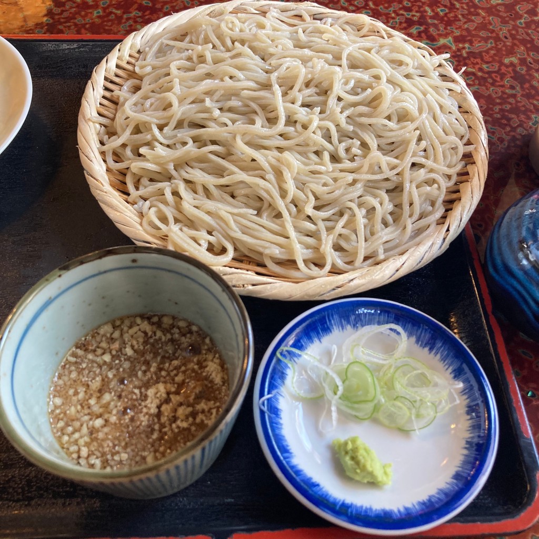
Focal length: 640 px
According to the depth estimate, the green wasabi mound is 242 mm from the camera.
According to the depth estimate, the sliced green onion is 263 mm from the camera.
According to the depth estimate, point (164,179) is 326 mm from the camera.
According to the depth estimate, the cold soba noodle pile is 325 mm from the camera.
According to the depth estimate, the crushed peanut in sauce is 251 mm from the camera.
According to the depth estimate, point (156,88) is 342 mm from the camera.
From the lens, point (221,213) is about 308 mm away.
